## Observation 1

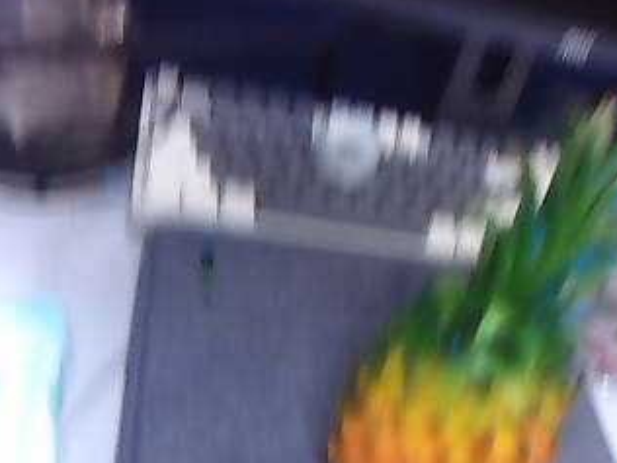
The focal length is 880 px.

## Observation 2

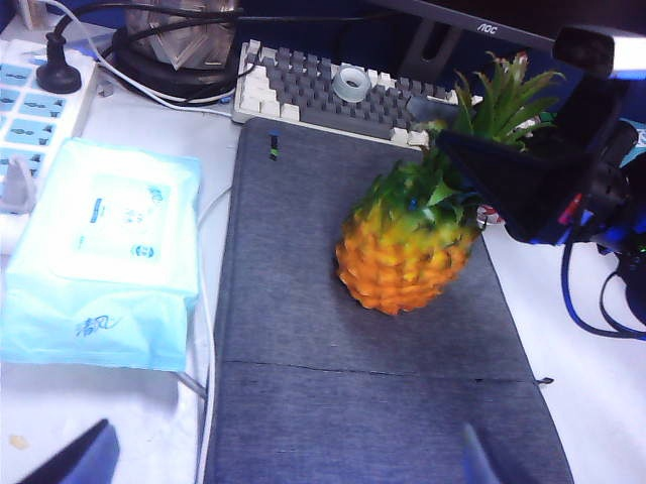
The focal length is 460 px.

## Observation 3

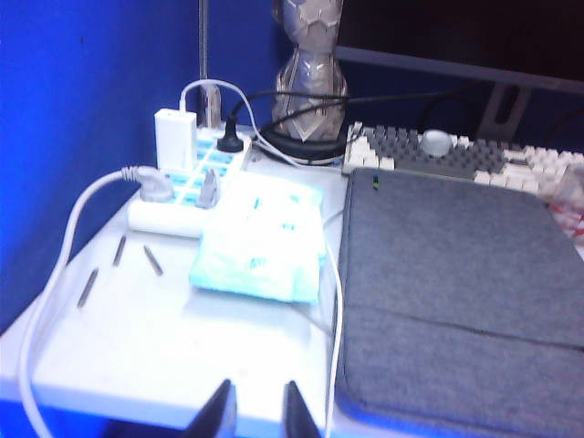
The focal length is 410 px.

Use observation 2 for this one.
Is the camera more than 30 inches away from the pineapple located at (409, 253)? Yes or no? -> no
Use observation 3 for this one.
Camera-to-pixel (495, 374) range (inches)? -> roughly 12.5 inches
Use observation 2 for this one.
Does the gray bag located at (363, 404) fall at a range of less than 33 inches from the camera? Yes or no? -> yes
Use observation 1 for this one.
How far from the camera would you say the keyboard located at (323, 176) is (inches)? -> roughly 25.0 inches
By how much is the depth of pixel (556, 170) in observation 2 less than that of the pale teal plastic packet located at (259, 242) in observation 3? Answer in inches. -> 4.1 inches
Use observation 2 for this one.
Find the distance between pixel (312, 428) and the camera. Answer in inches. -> roughly 12.2 inches
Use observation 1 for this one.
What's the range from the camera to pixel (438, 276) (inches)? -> roughly 23.4 inches
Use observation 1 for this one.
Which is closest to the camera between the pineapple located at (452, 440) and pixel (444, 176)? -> the pineapple located at (452, 440)
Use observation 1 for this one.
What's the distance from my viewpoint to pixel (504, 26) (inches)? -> roughly 22.7 inches
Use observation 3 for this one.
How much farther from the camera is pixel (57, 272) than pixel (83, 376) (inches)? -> roughly 2.4 inches
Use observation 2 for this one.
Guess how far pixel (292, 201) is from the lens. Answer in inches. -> roughly 18.0 inches
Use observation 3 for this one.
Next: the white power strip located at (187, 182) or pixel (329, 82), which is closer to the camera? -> the white power strip located at (187, 182)
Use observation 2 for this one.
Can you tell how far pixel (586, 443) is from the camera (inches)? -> roughly 15.8 inches
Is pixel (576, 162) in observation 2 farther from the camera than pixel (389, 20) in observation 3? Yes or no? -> no
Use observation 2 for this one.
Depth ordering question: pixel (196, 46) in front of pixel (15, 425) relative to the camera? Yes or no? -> no
